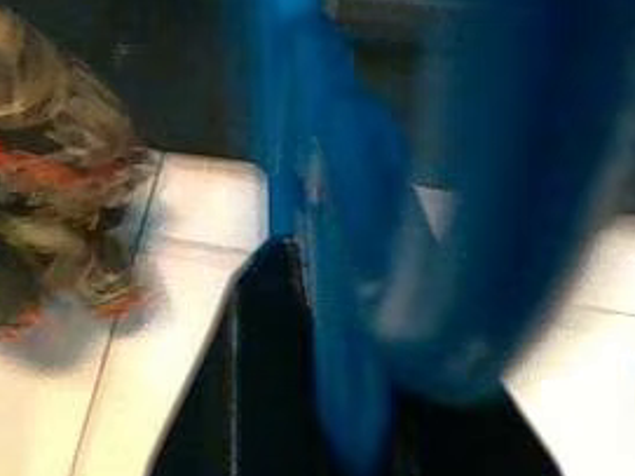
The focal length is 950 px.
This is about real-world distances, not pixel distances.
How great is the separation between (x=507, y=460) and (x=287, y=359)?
0.018 m

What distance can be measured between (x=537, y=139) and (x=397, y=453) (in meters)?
0.025

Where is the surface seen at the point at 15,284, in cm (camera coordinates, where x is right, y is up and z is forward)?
(-22.3, -3.4, 69.0)

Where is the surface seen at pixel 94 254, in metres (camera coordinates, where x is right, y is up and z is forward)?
(-0.181, -0.013, 0.762)

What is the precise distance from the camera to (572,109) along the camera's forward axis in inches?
2.73

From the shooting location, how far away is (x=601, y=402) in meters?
0.799

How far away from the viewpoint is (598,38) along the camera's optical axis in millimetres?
68

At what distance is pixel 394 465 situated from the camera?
7.1cm

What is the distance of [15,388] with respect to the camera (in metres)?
0.863

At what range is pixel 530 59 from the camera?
69mm

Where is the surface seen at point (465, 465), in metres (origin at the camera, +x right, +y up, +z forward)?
(0.010, -0.016, 0.071)

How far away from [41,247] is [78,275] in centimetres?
6.9

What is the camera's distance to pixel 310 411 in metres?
0.072

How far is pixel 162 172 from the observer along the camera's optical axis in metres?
0.905

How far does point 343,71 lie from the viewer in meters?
0.098
